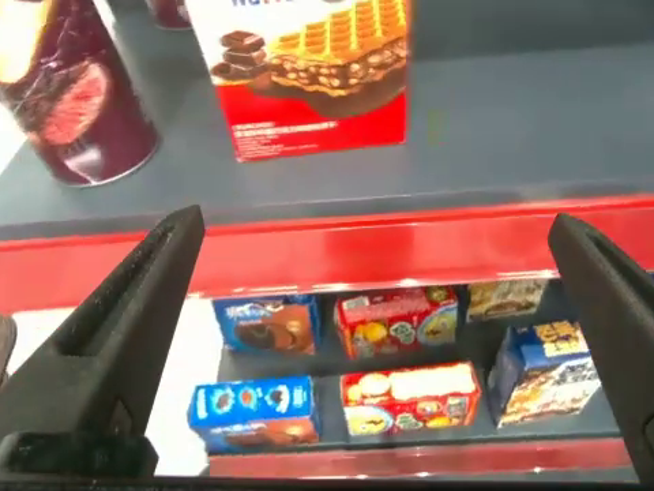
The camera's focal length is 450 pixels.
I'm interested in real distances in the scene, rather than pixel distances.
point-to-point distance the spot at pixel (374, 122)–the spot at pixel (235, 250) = 10.0cm
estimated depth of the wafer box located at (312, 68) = 21.7cm
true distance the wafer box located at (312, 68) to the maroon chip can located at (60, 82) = 12.2cm
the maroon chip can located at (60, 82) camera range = 22.0cm
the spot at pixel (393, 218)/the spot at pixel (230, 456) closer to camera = the spot at pixel (393, 218)
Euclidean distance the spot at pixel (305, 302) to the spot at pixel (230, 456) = 20.2cm
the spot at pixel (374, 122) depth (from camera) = 24.1cm
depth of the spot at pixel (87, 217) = 23.9cm
